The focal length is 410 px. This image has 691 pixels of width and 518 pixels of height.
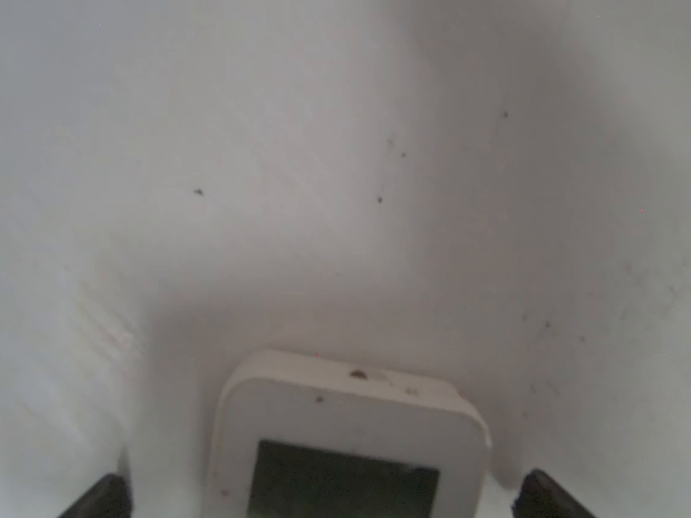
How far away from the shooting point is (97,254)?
0.078 m

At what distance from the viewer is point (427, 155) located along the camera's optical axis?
0.268ft

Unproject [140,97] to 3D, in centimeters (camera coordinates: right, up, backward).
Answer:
(-3.9, 2.8, -7.4)

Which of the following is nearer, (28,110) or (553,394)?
(28,110)

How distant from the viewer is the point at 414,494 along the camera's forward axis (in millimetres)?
78

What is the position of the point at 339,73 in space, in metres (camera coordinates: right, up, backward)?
(-0.001, 0.033, -0.077)

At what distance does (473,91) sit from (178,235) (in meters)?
0.063

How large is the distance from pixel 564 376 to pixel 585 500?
30 millimetres

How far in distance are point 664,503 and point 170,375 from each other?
0.116 m

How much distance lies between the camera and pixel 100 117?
0.074m

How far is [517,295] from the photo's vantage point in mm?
89

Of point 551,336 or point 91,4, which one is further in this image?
point 551,336

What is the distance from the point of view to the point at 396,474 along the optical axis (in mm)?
77

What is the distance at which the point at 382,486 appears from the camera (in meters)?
0.077

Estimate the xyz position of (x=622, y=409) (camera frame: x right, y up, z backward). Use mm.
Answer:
(61, -31, -95)

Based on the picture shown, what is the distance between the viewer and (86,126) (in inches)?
2.92

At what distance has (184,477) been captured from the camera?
0.088m

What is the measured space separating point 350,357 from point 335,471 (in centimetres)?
2.1

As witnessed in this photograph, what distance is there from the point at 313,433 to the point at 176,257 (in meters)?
0.041

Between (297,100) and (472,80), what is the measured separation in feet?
0.110
